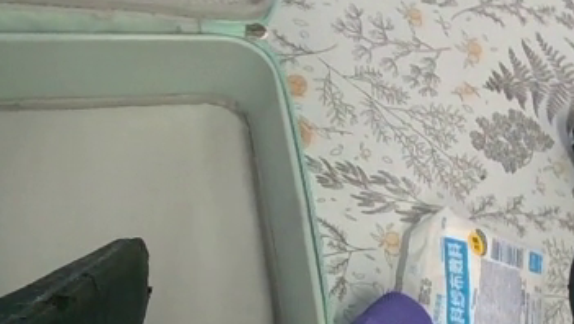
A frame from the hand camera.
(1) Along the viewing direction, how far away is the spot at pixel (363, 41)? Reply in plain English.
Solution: Seen from the camera, the spot at pixel (363, 41) lies at a depth of 22.0 in.
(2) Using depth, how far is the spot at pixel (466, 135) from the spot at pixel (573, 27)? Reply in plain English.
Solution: A string stretched from the spot at pixel (466, 135) to the spot at pixel (573, 27) would measure 6.9 in.
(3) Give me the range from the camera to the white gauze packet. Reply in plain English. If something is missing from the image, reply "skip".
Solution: The camera's distance to the white gauze packet comes out to 18.5 in.
